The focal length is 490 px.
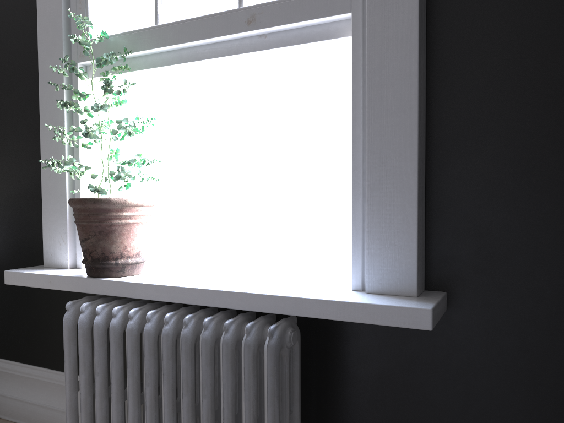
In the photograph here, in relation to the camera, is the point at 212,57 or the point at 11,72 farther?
the point at 11,72

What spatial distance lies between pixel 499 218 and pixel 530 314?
1.09ft

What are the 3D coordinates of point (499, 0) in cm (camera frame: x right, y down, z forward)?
(72, -73, 161)

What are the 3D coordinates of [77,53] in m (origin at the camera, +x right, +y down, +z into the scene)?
(-0.98, -0.80, 2.33)

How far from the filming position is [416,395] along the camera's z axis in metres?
1.79

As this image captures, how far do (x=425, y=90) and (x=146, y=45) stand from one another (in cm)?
121

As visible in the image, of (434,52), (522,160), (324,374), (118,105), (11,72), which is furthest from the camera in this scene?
(11,72)

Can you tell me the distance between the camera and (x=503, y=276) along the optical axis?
1641mm

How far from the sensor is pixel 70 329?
6.70ft

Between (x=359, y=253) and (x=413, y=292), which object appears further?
(x=359, y=253)

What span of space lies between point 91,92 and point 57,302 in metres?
1.12

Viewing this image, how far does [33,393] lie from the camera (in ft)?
8.86

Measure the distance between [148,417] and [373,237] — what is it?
1086mm

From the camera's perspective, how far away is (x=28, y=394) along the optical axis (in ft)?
8.92

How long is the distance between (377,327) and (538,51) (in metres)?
1.09

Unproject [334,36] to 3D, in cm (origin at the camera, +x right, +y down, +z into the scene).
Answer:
(19, -69, 181)

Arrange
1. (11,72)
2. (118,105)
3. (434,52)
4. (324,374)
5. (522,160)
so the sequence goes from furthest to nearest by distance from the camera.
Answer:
(11,72), (118,105), (324,374), (434,52), (522,160)

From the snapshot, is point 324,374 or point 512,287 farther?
point 324,374

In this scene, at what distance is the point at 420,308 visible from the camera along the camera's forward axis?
148 centimetres

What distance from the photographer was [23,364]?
2751 mm

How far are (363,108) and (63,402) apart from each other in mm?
2168

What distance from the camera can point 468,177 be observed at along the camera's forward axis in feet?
5.51

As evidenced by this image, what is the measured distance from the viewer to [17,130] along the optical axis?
8.88 feet
